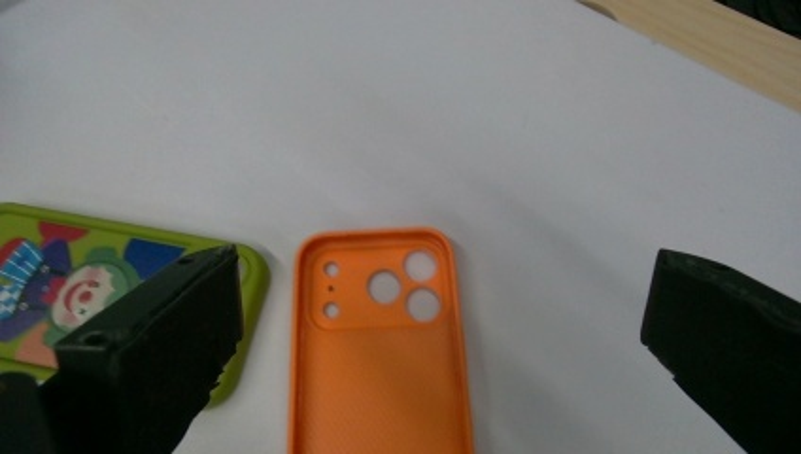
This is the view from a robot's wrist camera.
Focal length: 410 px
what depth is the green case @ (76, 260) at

About 19.6 cm

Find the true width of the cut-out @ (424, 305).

About 1.6 cm

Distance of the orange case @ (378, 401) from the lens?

About 17.6 cm

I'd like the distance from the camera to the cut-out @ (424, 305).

About 19.4 cm

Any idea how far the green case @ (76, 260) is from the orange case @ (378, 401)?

About 15.9 cm

